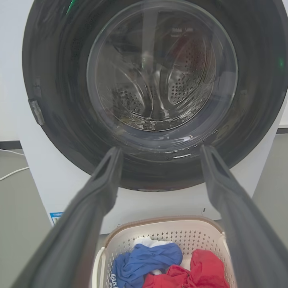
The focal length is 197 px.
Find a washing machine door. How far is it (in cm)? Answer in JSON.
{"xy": [260, 80], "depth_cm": 39.3}
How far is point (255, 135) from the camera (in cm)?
44.4
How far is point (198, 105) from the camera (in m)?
0.48
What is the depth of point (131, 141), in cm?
46.9
